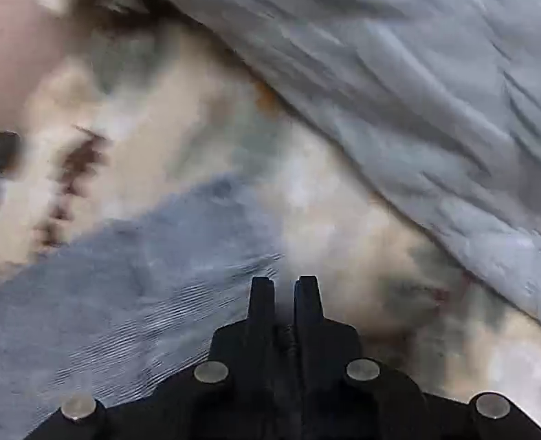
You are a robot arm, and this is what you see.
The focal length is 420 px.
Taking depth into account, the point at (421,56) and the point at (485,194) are 4.5 cm apart.
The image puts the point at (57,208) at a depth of 29.8 cm.
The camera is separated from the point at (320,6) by 12.2 cm.
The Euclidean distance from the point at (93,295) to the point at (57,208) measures 13.5 cm.
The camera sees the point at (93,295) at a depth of 19.6 cm.
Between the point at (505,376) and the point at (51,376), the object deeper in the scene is the point at (51,376).
